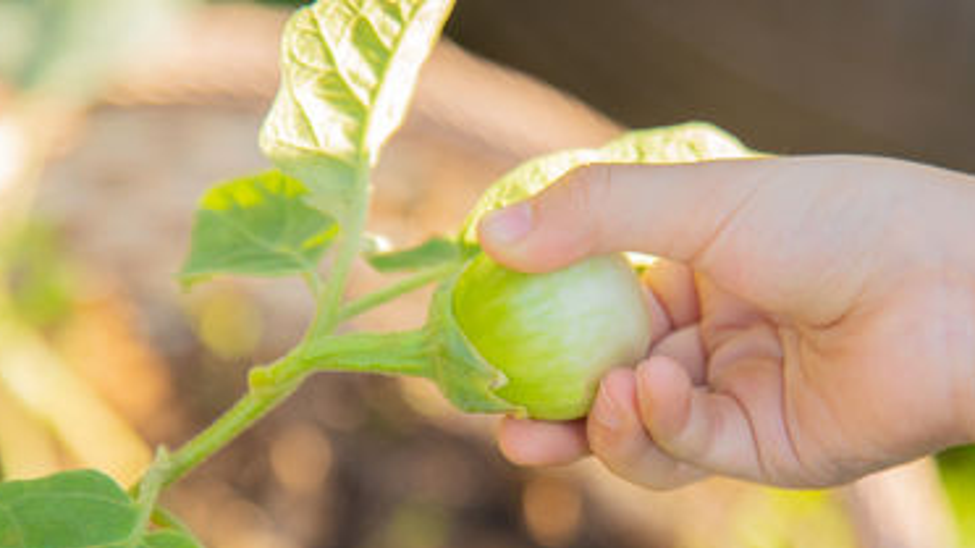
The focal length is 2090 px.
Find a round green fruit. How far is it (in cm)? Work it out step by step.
Pixel: (554, 329)
Endpoints: (459, 326), (648, 334)
Size in pixels = √((648 - 459)² + (334 - 326)²) = 189 px
True size ≈ 3.8 cm
Depth = focal length × true size / size in pixels = 2090 × 3.8 / 189 = 42.0 cm
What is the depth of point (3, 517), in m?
0.393
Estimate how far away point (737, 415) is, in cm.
50.7
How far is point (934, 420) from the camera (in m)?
0.482
